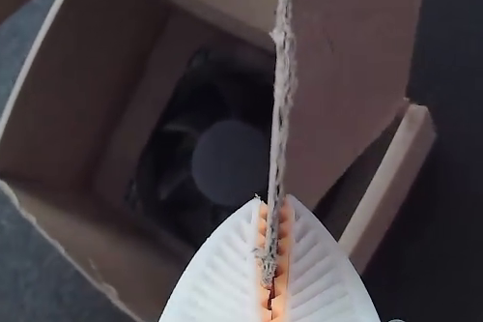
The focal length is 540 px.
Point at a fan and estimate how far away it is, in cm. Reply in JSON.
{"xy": [207, 159], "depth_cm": 27.3}
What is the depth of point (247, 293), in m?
0.12
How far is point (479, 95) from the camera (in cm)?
25.1
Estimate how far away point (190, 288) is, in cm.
11.7
